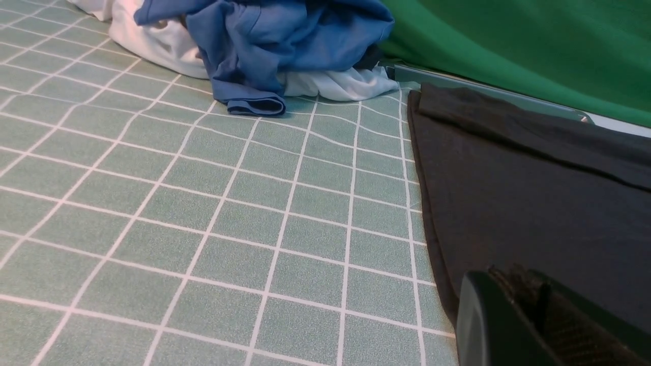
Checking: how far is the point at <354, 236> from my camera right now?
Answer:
Somewhere near 33.9 cm.
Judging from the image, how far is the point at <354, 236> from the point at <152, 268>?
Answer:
Estimated: 14.0 cm.
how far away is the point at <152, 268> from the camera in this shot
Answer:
Looks like 27.7 cm.
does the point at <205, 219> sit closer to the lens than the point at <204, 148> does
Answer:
yes
